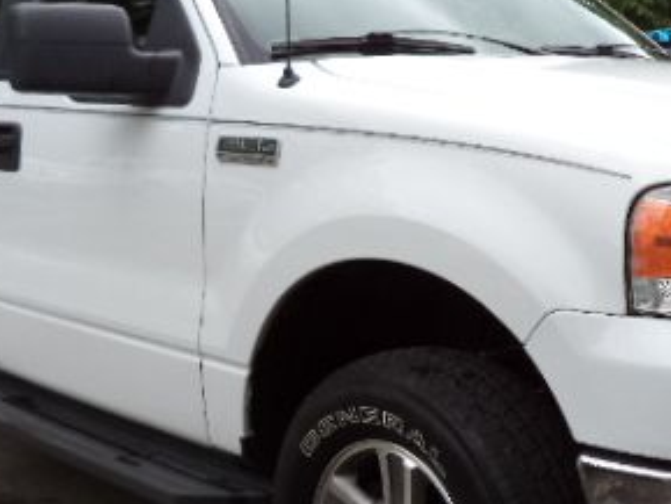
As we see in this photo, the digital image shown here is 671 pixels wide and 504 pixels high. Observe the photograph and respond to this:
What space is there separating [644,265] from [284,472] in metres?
1.06

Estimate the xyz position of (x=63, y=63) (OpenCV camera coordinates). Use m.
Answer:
(-0.62, -0.43, 3.05)

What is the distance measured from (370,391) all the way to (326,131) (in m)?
0.57

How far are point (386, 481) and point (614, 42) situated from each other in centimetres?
174

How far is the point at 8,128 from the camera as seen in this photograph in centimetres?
387

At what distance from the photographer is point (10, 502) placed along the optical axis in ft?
14.9

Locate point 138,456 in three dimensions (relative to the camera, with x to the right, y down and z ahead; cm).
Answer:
(-51, 53, 340)

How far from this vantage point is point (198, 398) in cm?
317

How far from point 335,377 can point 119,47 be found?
37.4 inches

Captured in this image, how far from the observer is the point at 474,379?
8.29 feet

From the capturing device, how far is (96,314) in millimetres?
3490

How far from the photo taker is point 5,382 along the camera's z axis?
4.21 m

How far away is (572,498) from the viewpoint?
7.73 feet

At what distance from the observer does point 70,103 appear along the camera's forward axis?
3.59 metres

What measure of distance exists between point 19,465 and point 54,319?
152 centimetres

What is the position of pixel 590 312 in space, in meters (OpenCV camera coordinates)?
(0.45, 0.11, 2.24)

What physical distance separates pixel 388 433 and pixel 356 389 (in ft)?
0.43

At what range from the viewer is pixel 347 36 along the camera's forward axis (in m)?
3.22
